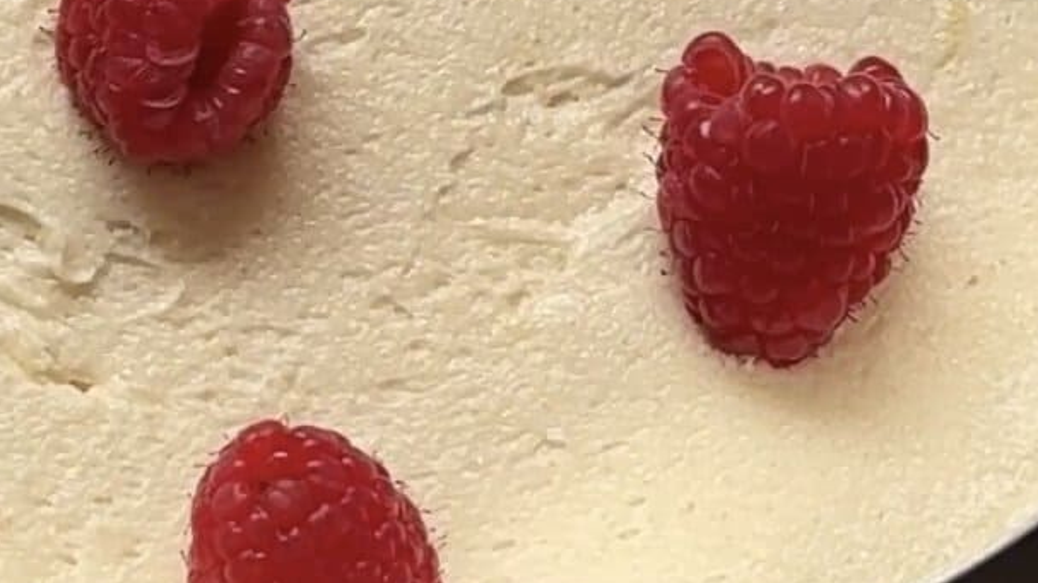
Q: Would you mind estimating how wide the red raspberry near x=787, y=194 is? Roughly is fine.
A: That'd be about 2 centimetres.
